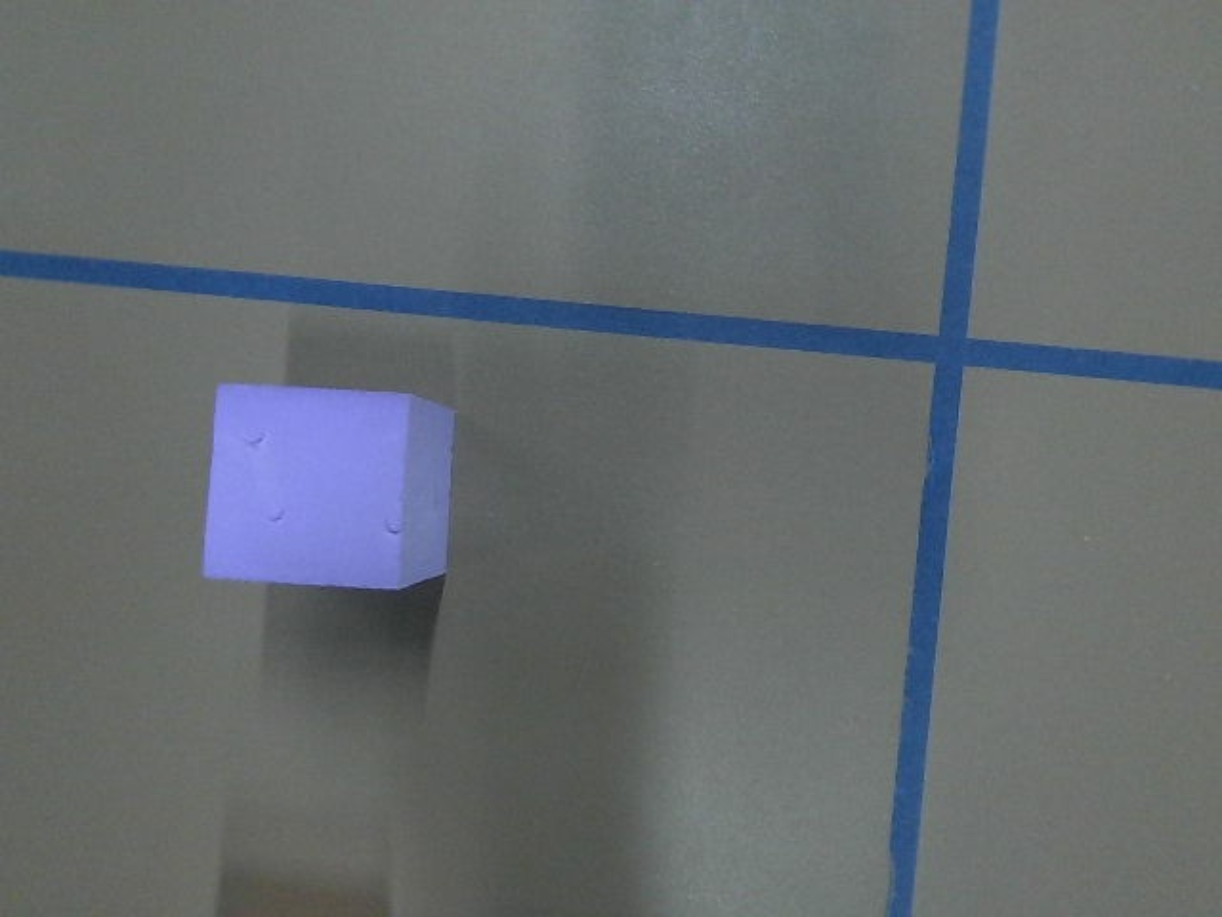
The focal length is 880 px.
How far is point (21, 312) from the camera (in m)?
0.34
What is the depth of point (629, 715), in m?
0.32
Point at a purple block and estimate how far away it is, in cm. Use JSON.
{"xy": [325, 490], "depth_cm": 27.0}
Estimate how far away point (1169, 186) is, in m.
0.32
